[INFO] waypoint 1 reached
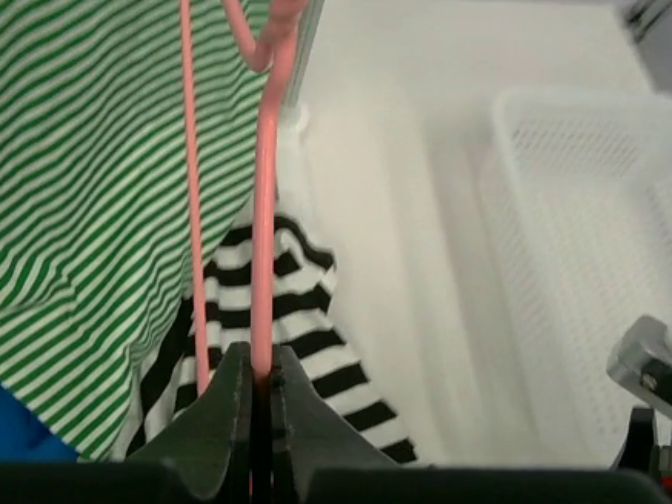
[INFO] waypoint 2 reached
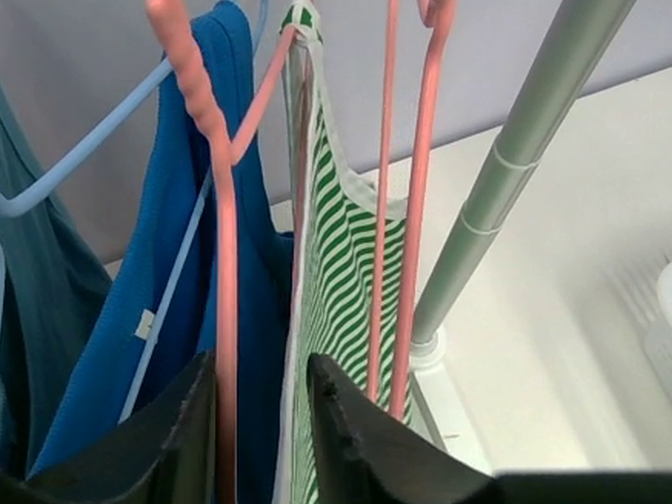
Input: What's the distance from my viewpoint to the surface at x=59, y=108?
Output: ~38.2 cm.
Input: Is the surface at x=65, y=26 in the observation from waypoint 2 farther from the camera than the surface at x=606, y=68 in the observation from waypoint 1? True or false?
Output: False.
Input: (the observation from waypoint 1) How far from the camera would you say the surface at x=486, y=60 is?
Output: ~72.6 cm.
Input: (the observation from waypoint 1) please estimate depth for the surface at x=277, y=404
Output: ~10.1 cm.
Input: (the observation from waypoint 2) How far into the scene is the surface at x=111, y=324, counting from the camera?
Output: ~21.2 cm.
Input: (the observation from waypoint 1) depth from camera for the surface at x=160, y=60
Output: ~39.7 cm.
